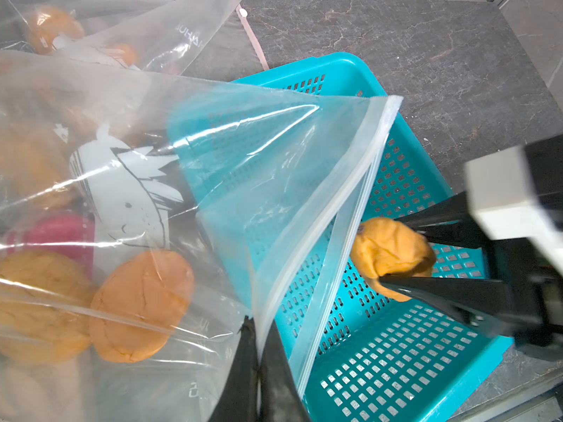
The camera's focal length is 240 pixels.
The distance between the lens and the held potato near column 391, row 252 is 20 centimetres.
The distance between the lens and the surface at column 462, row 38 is 56 centimetres.
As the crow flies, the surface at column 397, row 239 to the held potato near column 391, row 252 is 1 centimetre.
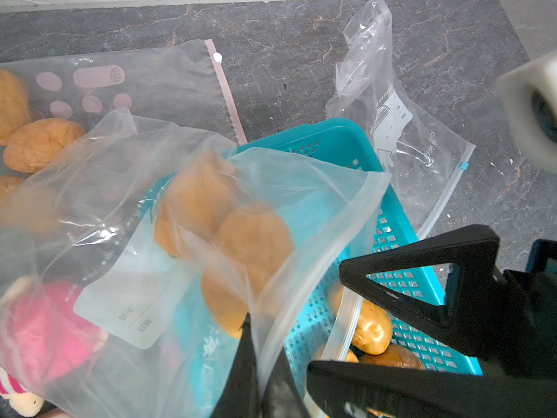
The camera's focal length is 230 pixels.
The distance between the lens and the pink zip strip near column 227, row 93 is 37 centimetres.
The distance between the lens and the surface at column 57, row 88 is 31 centimetres.
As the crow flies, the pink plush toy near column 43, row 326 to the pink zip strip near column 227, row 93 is 35 centimetres.
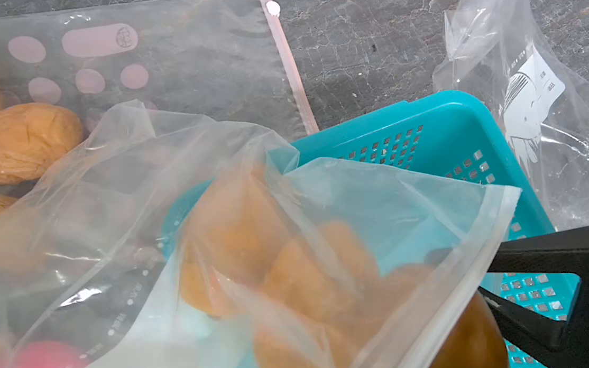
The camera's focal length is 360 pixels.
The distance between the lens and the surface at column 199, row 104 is 39 centimetres.
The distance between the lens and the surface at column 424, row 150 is 31 centimetres.
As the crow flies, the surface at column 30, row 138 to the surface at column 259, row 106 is 19 centimetres.
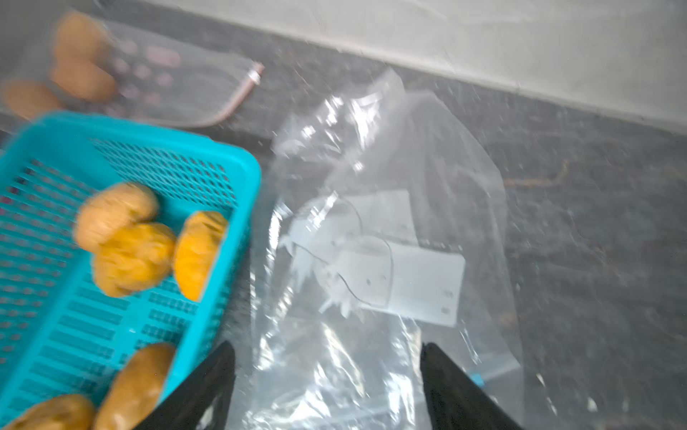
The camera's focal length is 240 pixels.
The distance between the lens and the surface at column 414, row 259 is 29 centimetres.
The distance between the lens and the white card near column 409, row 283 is 28 centimetres.
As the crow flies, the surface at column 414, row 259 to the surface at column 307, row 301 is 14 centimetres.
